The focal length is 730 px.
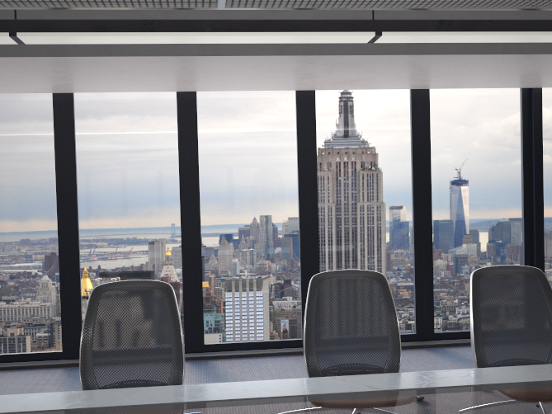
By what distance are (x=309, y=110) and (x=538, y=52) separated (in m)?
2.40

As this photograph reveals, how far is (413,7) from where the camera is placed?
292cm

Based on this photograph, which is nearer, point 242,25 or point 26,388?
point 242,25

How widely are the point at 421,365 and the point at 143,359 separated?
3.69 metres

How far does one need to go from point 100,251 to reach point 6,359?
1.34m

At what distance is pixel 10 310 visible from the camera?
6.89 meters

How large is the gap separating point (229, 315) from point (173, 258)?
2.55 ft

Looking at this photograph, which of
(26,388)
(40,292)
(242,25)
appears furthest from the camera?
(40,292)

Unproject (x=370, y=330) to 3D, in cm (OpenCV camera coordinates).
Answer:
(47, 61, 363)

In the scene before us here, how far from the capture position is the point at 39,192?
22.7 feet

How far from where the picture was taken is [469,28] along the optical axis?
4.21 metres

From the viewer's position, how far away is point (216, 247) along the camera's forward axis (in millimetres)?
7087

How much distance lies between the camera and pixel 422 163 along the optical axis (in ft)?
23.9

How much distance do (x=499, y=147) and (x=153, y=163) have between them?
345cm

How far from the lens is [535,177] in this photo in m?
7.34

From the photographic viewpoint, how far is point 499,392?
115 inches

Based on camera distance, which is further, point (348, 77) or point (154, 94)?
point (154, 94)

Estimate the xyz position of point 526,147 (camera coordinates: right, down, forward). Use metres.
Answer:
(2.53, -0.60, 7.39)

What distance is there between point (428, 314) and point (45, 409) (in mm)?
5075

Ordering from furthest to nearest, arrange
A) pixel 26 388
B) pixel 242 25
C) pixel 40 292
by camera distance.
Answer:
pixel 40 292 → pixel 26 388 → pixel 242 25

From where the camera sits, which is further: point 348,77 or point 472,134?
point 472,134

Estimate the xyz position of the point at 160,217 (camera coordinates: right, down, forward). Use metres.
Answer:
(-1.11, 0.10, 7.03)

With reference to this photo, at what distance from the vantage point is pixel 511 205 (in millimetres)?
7399
